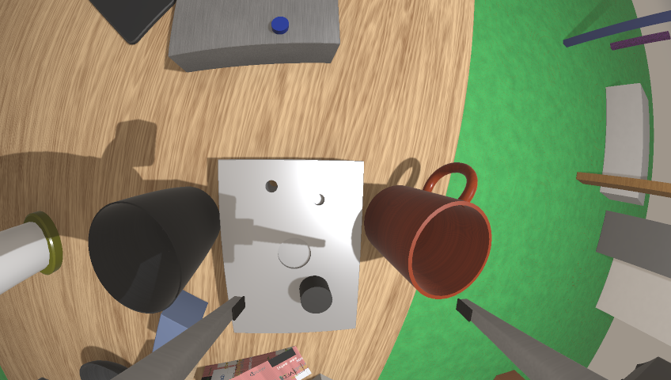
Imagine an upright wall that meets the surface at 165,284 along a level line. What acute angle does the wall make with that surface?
Approximately 1 deg.
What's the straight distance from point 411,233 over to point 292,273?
Approximately 11.1 centimetres.
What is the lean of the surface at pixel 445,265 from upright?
Approximately 0 deg.
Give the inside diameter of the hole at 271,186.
Approximately 1.0 centimetres.
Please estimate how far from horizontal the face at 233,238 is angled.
Approximately 0 deg.
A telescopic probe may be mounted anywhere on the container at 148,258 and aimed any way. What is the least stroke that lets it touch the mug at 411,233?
Approximately 14.7 centimetres.
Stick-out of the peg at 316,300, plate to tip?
Approximately 2.2 centimetres.
